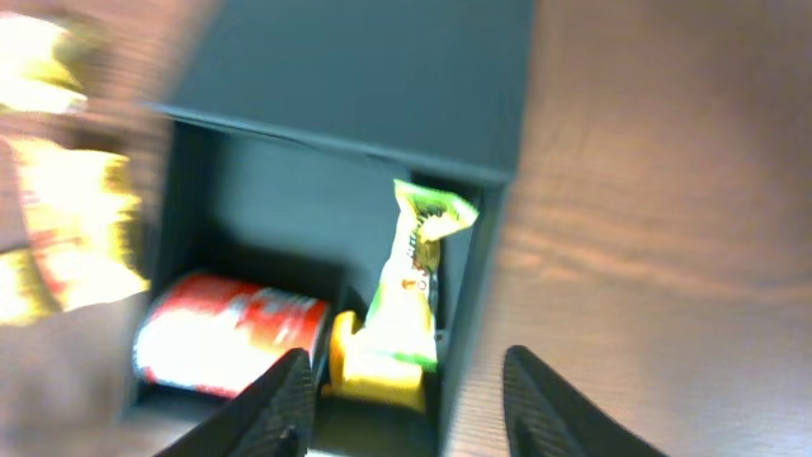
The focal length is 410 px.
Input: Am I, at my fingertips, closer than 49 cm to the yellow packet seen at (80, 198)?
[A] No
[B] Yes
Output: [B]
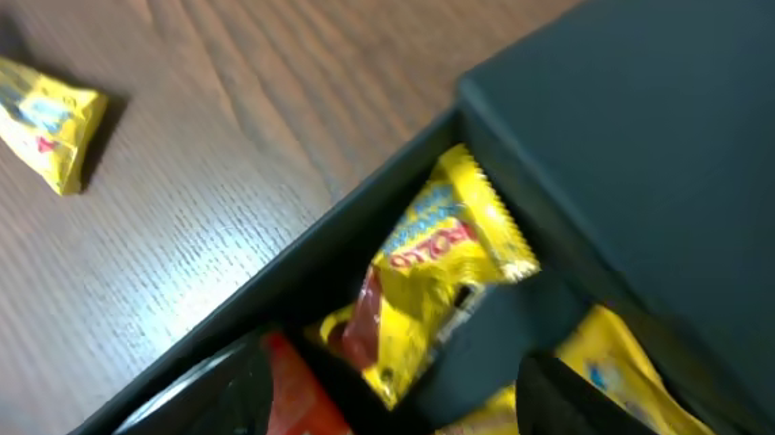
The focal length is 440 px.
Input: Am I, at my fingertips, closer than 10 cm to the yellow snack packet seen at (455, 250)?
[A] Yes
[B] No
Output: [A]
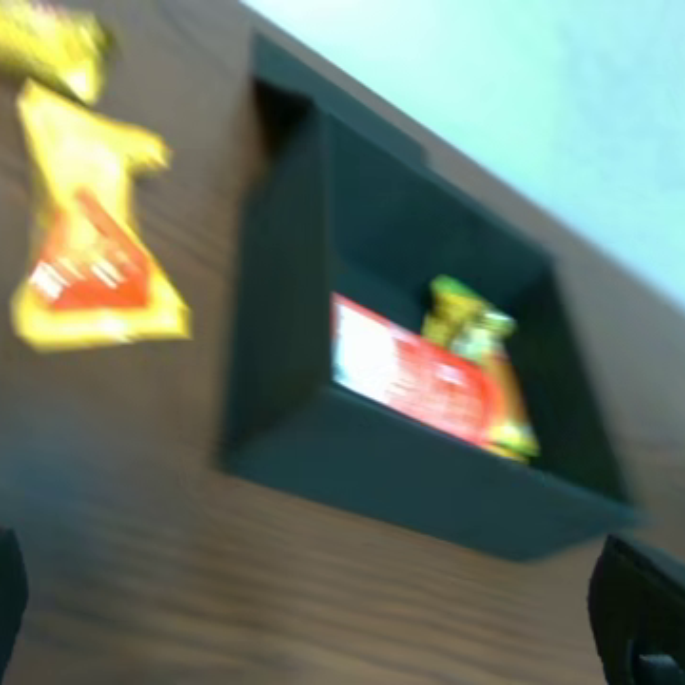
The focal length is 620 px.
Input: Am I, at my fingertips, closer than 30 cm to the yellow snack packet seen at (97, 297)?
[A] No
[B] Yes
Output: [B]
